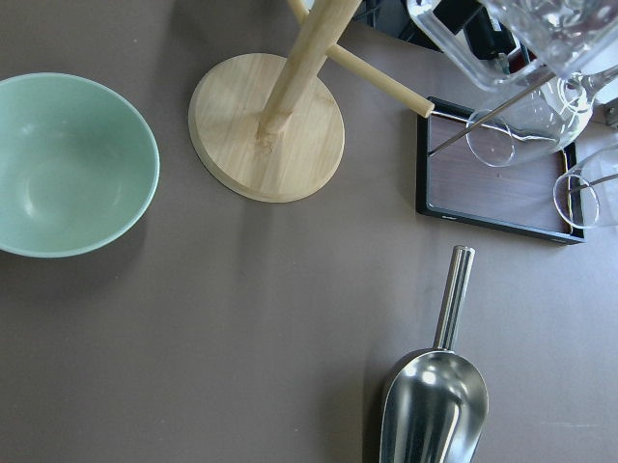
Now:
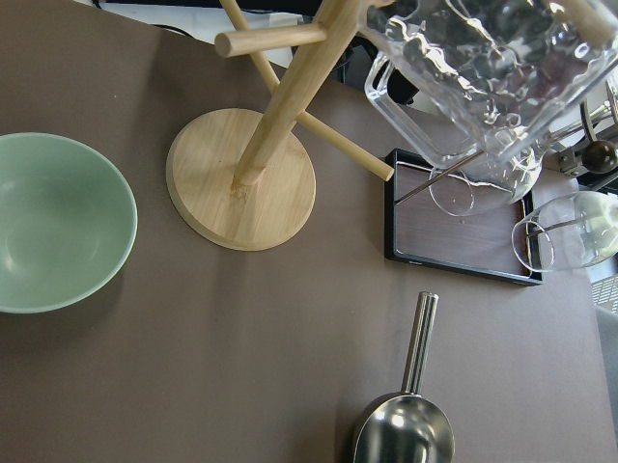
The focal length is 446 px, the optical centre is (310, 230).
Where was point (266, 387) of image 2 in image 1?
[293, 340]
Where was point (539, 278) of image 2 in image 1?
[580, 235]
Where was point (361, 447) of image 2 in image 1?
[391, 403]
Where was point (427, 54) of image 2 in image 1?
out of view
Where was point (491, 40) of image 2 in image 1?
out of view
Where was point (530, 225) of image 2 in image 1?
[573, 179]
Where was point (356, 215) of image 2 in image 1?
[387, 167]
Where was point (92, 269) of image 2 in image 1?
[115, 216]
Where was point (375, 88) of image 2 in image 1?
[418, 4]
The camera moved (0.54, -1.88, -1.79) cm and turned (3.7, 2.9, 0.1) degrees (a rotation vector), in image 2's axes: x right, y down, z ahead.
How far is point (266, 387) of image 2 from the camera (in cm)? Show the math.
Match in image 1: (293, 340)
Lens distortion: small
Without the rotation = (293, 340) rotated by (-3.7, -2.9, -0.1) degrees = (270, 372)
Disparity in y = 372 - 387 = -15 px
Pixels from centre = 372 - 230 = 142 px
Depth = (focal length × move down - pixels from centre × move ahead) / disparity = (446 × (-1.88) - 142 × (-1.79)) / (-15) = (-838.48 - (-254.18)) / (-15) = -584.3 / (-15) = 39.0 cm
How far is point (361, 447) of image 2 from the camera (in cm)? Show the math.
Match in image 1: (391, 403)
Lens distortion: small
Without the rotation = (391, 403) rotated by (-3.7, -2.9, -0.1) degrees = (370, 435)
Disparity in y = 435 - 447 = -12 px
Pixels from centre = 435 - 230 = 205 px
Depth = (focal length × move down - pixels from centre × move ahead) / disparity = (446 × (-1.88) - 205 × (-1.79)) / (-12) = (-838.48 - (-366.95)) / (-12) = -471.53 / (-12) = 39.3 cm
